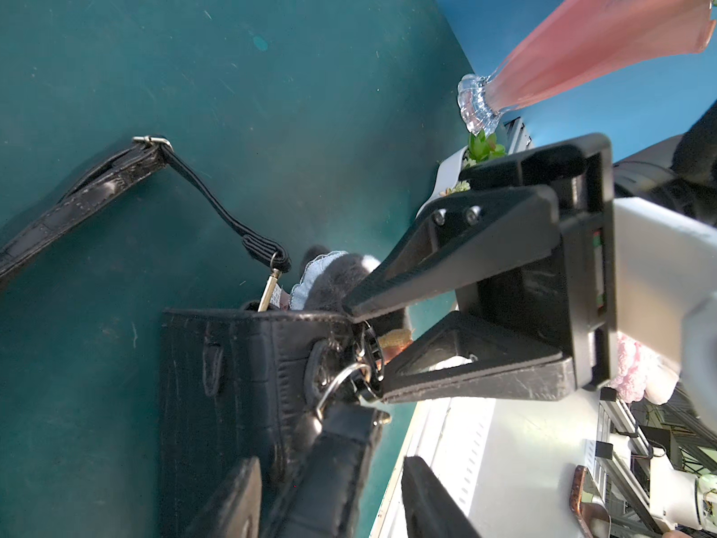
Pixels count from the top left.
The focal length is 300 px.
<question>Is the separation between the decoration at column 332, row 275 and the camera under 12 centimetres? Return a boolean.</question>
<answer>False</answer>
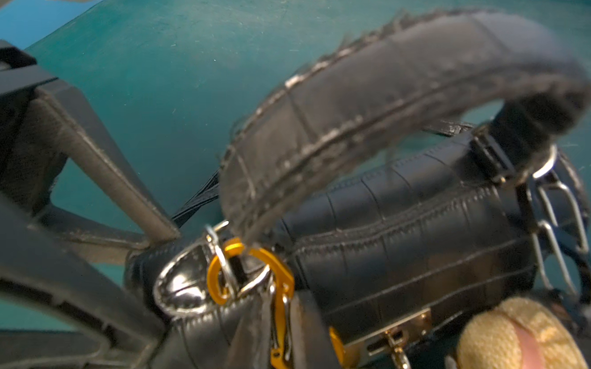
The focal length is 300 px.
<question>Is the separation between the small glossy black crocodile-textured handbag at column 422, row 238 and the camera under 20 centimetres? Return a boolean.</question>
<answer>True</answer>
